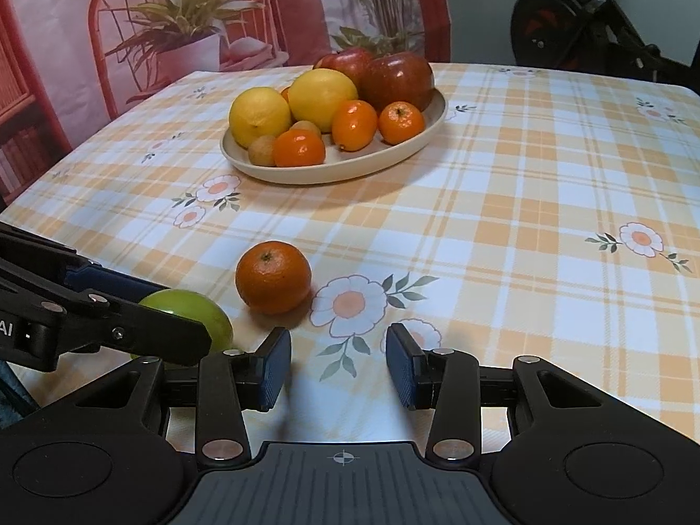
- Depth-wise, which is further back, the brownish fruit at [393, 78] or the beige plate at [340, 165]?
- the brownish fruit
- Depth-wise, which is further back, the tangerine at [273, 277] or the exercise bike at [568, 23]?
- the exercise bike
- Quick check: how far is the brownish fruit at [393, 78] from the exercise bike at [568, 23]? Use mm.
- 1121 millimeters
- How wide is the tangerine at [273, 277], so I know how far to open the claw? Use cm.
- 3.8 centimeters
